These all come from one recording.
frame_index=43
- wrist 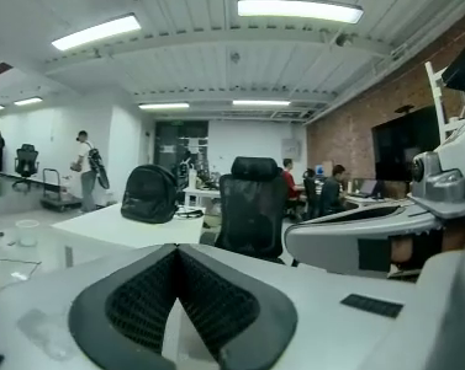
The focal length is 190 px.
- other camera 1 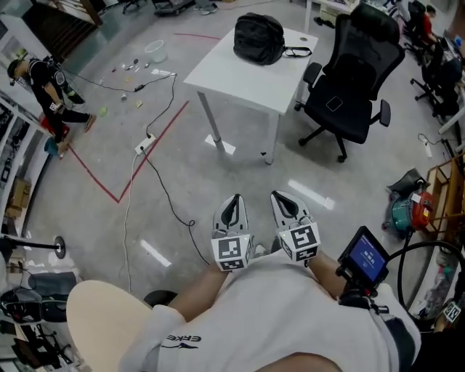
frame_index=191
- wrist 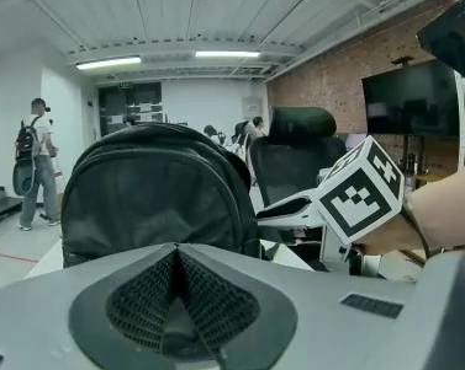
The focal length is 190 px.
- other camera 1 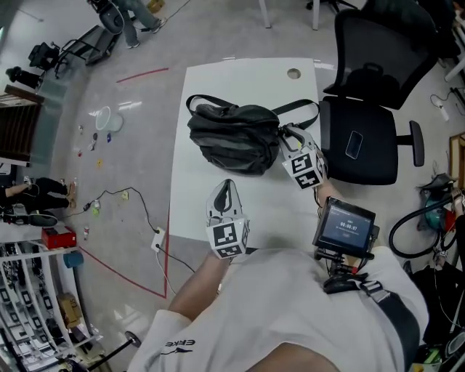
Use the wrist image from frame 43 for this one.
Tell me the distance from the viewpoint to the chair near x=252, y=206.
1.40 m

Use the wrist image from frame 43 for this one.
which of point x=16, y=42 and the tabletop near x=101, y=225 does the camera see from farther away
Point x=16, y=42

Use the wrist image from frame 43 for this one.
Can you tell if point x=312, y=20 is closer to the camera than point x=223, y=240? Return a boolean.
False

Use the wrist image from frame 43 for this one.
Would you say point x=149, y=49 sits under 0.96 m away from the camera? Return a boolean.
False

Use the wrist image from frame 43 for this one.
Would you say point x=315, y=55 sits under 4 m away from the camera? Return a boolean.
True

